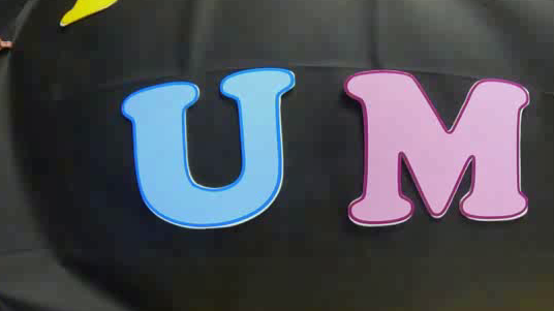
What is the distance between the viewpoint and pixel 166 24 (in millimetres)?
662

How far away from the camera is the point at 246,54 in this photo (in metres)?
0.62

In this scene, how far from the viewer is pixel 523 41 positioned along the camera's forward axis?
20.49 inches

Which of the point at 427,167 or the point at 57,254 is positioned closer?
the point at 427,167

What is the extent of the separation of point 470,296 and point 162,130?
732mm

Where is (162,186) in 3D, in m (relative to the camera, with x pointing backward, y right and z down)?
(-0.621, -0.224, 0.057)

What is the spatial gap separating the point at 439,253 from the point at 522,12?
63.6 centimetres

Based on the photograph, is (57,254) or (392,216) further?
(57,254)

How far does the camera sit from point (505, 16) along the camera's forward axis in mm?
530

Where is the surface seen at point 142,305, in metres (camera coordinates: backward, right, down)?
(-0.676, -0.344, 0.377)

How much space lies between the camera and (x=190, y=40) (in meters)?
0.65

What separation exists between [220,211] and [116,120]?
32.9 centimetres

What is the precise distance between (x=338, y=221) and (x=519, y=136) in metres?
0.40

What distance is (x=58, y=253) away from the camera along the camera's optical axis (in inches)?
26.58

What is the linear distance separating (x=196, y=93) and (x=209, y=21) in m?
0.19

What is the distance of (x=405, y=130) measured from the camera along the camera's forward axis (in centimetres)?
55.6

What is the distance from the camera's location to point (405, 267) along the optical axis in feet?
1.82

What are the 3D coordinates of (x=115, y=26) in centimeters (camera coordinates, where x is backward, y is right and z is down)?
(-69.3, -40.4, -38.7)

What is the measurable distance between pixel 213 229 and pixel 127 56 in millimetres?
484

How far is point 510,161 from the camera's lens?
1.695 ft
